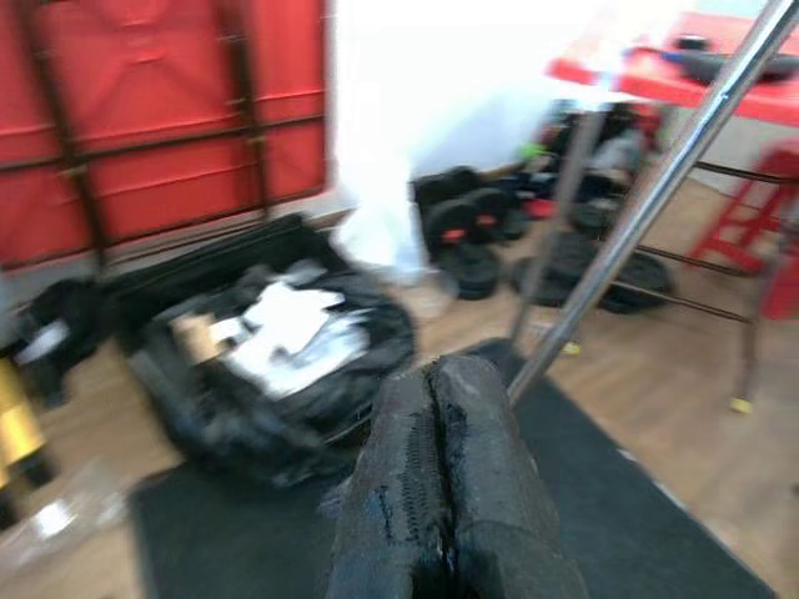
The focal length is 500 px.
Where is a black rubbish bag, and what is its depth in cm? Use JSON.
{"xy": [287, 439], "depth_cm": 82.9}
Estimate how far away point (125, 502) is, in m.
0.886
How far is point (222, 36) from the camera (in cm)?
102.9
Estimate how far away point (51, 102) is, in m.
0.895
